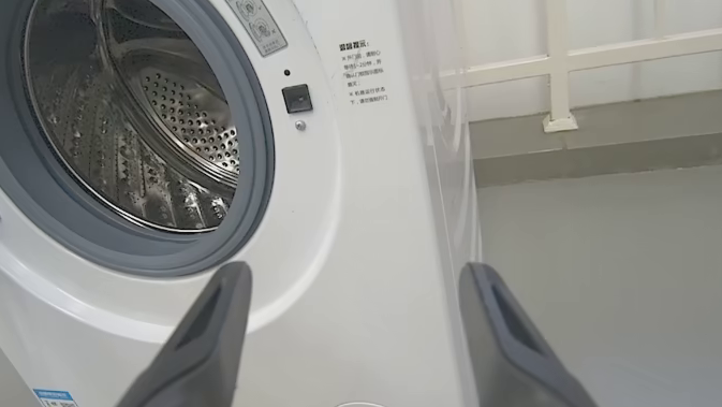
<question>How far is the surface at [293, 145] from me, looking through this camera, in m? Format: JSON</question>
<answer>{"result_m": 0.419}</answer>
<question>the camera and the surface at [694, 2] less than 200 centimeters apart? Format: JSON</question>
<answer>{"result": true}</answer>
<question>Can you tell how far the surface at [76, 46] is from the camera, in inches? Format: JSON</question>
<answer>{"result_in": 25.1}</answer>
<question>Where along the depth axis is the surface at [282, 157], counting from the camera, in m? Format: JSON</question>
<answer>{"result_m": 0.428}</answer>
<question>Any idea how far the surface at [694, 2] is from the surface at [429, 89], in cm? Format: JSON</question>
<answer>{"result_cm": 82.6}</answer>
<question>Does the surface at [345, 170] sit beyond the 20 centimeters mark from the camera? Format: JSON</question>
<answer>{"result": true}</answer>
